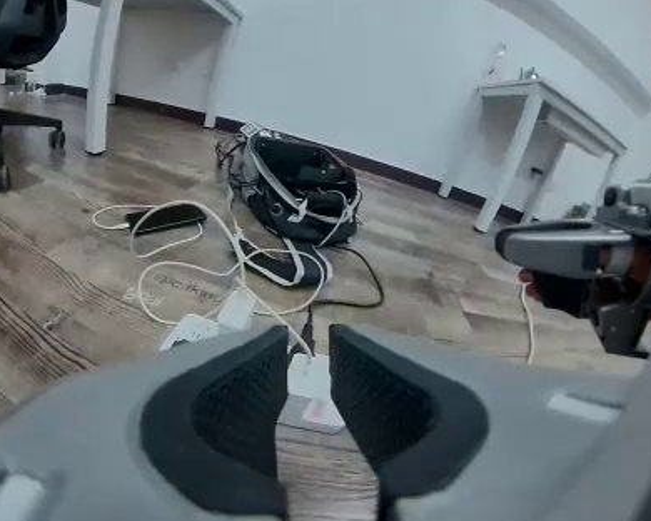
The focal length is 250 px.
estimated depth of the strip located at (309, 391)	23.7 cm
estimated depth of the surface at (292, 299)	44.3 cm
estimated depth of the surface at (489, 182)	156.2 cm
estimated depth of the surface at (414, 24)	103.9 cm
